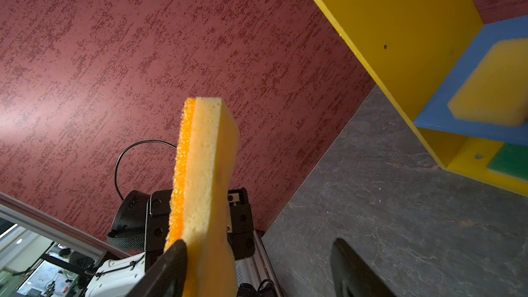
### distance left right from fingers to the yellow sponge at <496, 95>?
Something like 296 mm to the right.

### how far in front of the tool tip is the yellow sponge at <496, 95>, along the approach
Approximately 177 mm.

